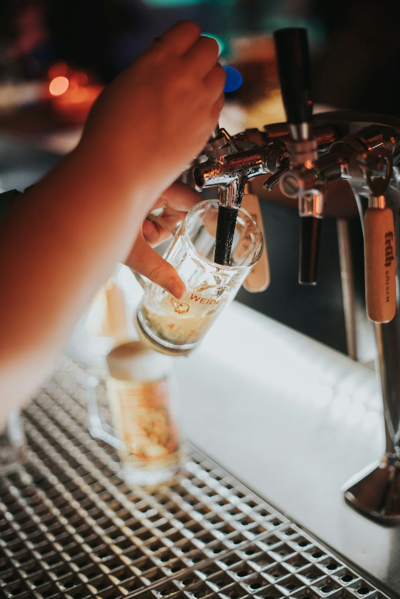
**Question:** the depth at the glass mug @ (198,281)? Roughly is fine.
**Answer:** About 62cm

**Question:** What's the camera's distance to the beer tap @ (299,146)? Roughly is fine.
**Answer:** About 52cm

**Question:** Which one's further back, pixel (232,435) or pixel (63,180)?
**Answer:** Pixel (232,435)

**Question:** Quick one: depth of pixel (299,438)? Roughly is fine.
**Answer:** About 84cm

**Question:** How far is pixel (349,319) from where the picture was taken? Roughly is fine.
**Answer:** About 83cm

**Question:** Please give distance of the beer tap @ (299,146) from pixel (63,180). Roughly is fine.
**Answer:** About 14cm

